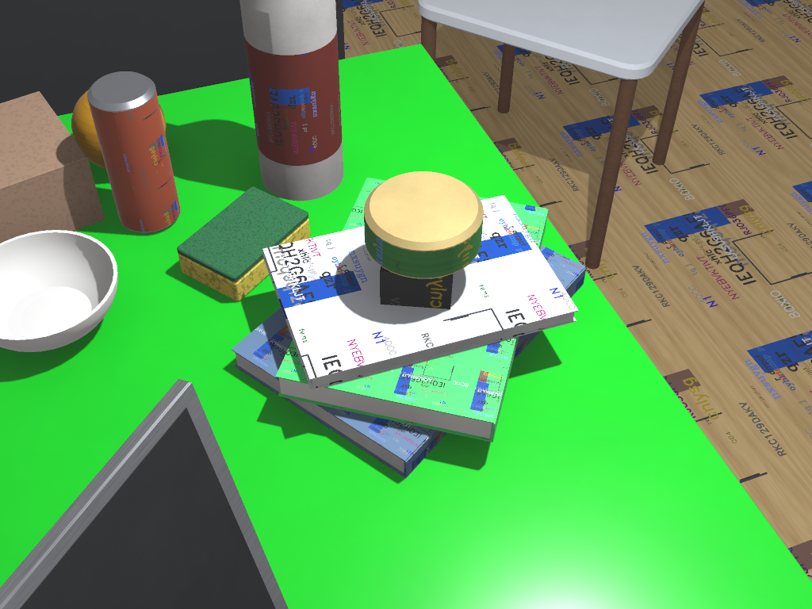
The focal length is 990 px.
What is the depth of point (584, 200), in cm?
207.8
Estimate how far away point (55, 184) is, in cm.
81.7
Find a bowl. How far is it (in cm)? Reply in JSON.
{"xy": [53, 289], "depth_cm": 80.2}
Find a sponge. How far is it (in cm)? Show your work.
Location: (241, 242)
Opposite edges: (200, 281), (287, 202)
Apparent size = √((287 - 200)² + (281 - 202)²) = 118 px
Actual size ≈ 10.1 cm
Depth = focal length · actual size / apparent size = 990 · 10.1 / 118 = 84.7 cm
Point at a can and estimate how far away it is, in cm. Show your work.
Location: (423, 224)
Opposite edges: (364, 225), (482, 225)
Apparent size = 482 - 364 = 118 px
Actual size ≈ 8.2 cm
Depth = focal length · actual size / apparent size = 990 · 8.2 / 118 = 68.8 cm
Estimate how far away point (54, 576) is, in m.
0.406
